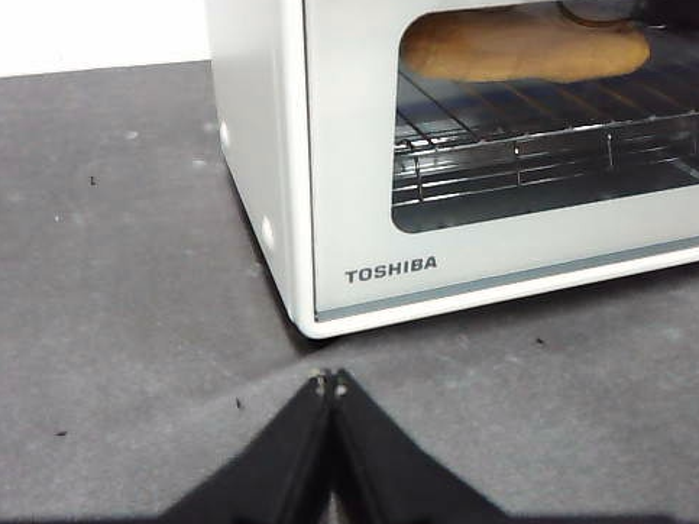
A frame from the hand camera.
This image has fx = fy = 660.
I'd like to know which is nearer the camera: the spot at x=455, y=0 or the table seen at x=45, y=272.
the spot at x=455, y=0
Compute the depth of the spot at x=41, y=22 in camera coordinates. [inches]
roughly 25.3 inches
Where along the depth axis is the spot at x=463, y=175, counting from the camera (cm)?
roughly 39.6 centimeters
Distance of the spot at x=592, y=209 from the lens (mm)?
roughly 291 millimeters
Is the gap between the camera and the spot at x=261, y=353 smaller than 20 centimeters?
no
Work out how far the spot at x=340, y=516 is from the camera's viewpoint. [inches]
roughly 4.6 inches
